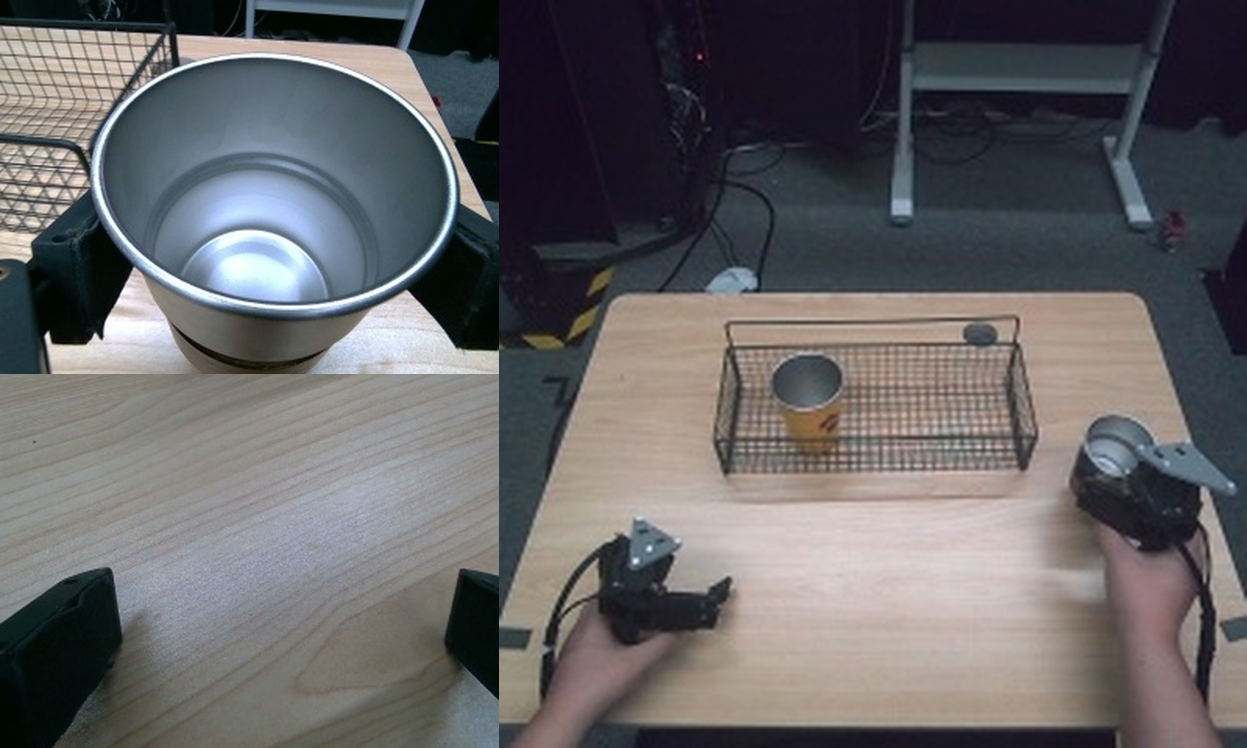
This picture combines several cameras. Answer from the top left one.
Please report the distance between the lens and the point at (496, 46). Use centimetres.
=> Approx. 182.2 cm.
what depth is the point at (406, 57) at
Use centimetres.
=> Approx. 38.1 cm.
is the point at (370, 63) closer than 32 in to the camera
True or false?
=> True.
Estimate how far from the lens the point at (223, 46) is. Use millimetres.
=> Approx. 394 mm.
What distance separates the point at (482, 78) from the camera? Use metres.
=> Approx. 1.665 m.
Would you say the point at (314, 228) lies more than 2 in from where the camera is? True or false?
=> True.
